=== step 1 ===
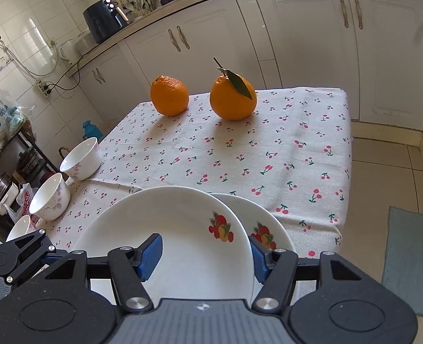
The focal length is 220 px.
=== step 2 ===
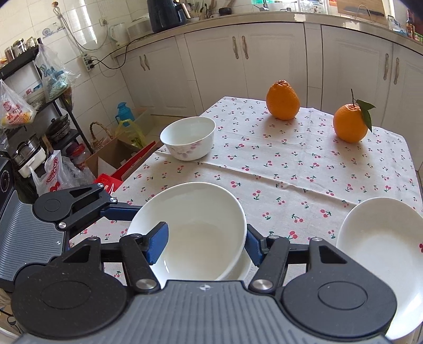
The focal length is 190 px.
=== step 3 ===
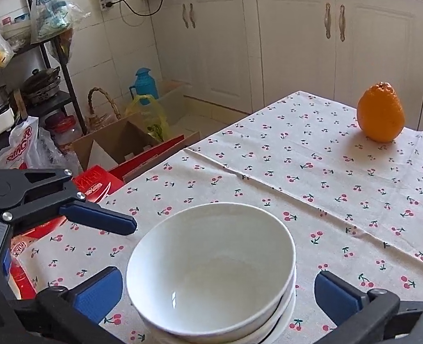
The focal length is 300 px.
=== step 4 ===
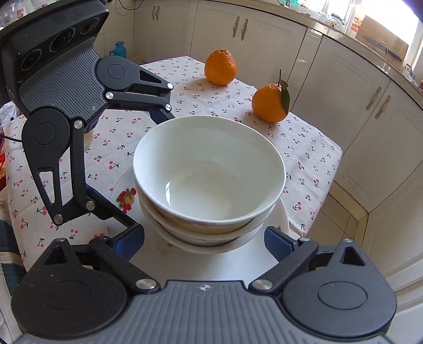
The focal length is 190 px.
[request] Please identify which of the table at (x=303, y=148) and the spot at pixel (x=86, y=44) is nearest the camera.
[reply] the spot at pixel (x=86, y=44)
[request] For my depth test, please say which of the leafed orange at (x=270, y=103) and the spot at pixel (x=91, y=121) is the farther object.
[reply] the leafed orange at (x=270, y=103)
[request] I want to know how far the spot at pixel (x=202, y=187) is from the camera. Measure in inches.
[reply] ~5.9 inches
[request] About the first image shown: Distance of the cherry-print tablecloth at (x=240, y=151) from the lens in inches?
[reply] ~12.4 inches
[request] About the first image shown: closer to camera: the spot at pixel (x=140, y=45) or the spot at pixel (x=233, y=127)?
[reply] the spot at pixel (x=233, y=127)
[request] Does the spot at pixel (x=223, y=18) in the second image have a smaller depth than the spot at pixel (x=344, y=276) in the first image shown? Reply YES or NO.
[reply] NO
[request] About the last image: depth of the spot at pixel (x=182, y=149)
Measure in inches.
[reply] ~6.1 inches
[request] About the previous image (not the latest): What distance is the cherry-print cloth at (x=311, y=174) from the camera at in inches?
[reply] ~15.5 inches
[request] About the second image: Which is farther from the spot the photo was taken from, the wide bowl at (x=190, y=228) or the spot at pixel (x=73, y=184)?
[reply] the spot at pixel (x=73, y=184)
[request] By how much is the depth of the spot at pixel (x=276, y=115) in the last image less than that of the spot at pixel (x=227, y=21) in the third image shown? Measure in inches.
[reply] 40.0 inches
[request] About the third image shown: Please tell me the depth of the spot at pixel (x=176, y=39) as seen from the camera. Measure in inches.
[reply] ~67.2 inches
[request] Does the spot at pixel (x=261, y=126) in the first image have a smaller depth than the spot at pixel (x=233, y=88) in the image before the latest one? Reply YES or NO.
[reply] YES
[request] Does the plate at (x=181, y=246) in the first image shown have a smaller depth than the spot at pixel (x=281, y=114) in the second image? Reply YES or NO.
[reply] YES
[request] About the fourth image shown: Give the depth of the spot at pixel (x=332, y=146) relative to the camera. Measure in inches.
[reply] ~15.3 inches
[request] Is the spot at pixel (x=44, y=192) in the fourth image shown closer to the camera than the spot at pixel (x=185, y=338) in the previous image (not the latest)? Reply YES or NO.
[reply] YES
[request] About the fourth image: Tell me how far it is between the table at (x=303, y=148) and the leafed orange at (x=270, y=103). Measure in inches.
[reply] ~4.4 inches
